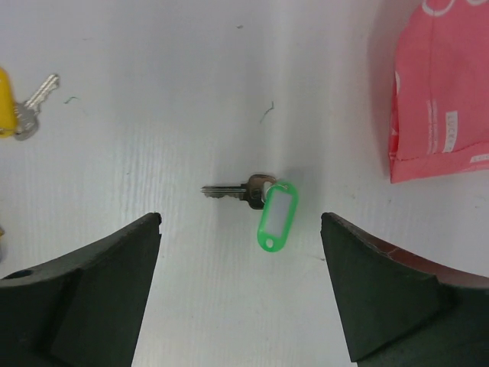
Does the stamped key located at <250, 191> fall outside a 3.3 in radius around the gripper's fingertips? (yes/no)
no
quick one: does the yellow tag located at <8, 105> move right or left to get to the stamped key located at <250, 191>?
right
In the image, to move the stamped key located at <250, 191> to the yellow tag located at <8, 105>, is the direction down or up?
up
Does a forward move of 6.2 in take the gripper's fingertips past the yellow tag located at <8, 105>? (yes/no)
yes
